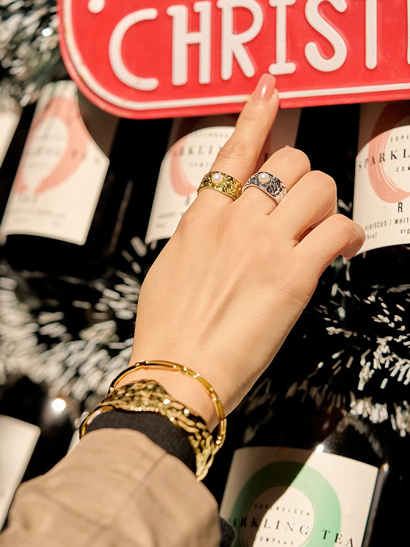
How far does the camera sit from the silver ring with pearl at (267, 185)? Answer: 448 mm
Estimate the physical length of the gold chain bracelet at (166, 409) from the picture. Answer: 54 mm
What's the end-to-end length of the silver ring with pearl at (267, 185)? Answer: 21 mm
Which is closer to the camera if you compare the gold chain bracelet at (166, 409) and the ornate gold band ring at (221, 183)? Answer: The gold chain bracelet
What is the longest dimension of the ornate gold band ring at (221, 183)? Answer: 22 mm
